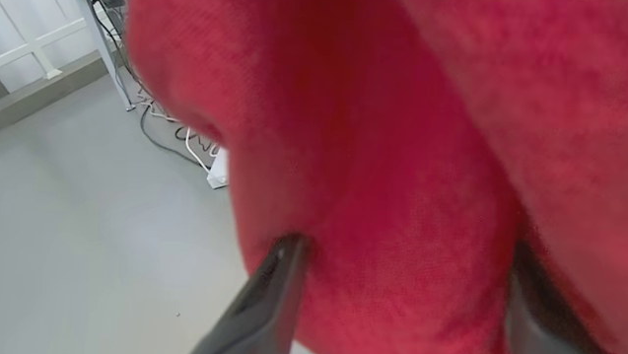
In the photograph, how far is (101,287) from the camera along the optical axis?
107.8 centimetres

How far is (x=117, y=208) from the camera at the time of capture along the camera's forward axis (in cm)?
135.3

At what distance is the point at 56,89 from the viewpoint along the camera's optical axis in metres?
2.349

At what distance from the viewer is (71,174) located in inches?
64.65

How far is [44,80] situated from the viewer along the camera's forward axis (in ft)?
7.588

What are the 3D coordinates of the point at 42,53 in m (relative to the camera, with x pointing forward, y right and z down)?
(2.244, -1.101, -0.500)

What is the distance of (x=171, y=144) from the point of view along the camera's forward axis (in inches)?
63.04

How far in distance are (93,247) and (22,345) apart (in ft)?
0.914

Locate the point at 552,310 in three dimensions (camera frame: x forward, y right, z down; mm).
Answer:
(73, 39, 22)

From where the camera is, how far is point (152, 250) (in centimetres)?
113.1

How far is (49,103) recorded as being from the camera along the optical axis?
7.699 ft

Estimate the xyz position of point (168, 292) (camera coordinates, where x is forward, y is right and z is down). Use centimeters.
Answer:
(99.1, -28.3, 22.8)

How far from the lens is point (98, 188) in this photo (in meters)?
1.495
